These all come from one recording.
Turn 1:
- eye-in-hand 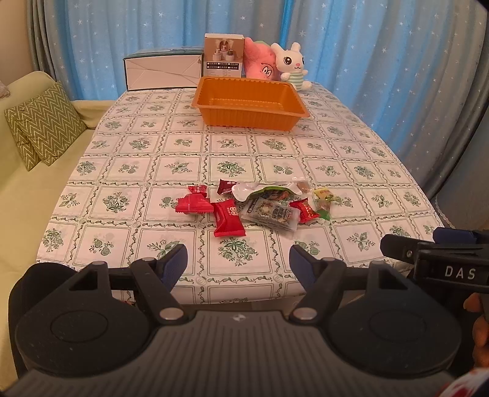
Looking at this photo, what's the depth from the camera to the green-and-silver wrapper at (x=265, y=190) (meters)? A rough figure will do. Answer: 0.36 meters
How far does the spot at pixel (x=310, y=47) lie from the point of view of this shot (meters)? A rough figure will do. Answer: 0.81 meters
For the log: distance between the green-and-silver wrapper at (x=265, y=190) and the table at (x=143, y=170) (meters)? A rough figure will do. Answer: 0.24 meters
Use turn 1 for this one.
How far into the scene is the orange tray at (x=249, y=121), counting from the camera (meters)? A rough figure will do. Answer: 0.52 meters
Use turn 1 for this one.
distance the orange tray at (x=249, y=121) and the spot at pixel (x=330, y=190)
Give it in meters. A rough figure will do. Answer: 0.25 meters
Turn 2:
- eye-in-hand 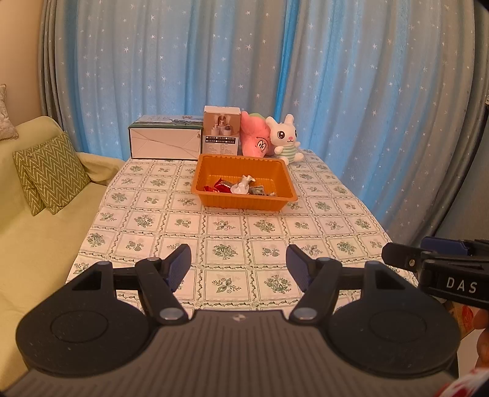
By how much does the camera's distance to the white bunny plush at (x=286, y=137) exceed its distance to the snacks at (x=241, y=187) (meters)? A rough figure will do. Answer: 0.17 meters
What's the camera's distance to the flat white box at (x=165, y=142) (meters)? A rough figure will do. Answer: 0.79 meters
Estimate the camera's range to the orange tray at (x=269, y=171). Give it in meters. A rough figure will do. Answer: 0.75 meters
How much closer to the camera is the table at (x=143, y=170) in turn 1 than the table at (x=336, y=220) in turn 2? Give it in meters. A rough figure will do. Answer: 0.21 meters
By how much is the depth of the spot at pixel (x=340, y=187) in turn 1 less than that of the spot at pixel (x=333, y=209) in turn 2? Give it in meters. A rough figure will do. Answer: 0.23 meters
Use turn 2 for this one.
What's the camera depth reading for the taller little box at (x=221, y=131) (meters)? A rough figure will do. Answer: 0.82 meters
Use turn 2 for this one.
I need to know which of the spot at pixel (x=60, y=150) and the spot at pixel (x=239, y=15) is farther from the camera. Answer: The spot at pixel (x=60, y=150)
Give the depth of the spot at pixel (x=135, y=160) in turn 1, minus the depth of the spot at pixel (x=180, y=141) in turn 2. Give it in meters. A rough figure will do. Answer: -0.36 meters
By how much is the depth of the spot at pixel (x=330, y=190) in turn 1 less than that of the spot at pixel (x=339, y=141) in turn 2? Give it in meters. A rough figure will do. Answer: 0.66 meters
